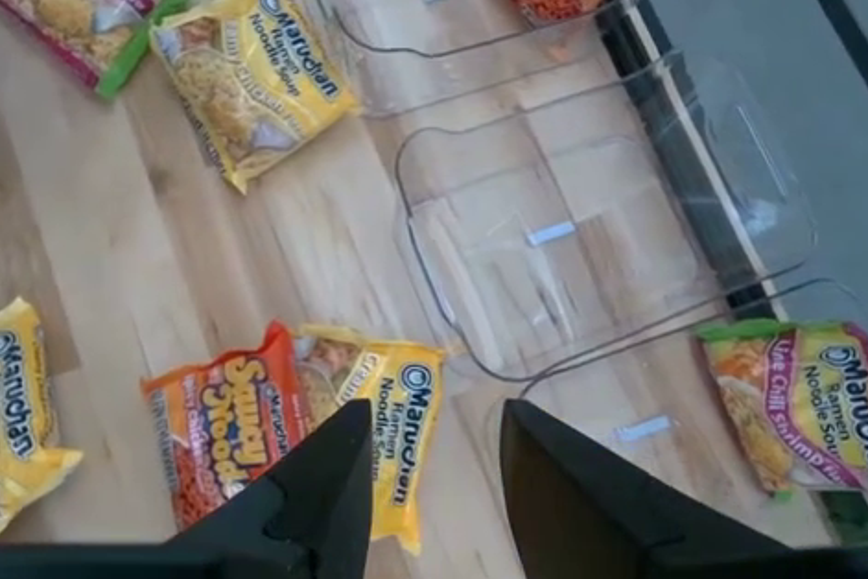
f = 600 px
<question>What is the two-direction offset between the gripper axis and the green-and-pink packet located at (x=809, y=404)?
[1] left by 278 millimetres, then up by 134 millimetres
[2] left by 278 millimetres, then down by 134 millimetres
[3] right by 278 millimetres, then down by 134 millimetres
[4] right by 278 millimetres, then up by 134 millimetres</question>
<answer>3</answer>
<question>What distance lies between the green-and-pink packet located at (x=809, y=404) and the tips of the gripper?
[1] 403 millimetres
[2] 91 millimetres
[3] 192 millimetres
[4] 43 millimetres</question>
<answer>1</answer>
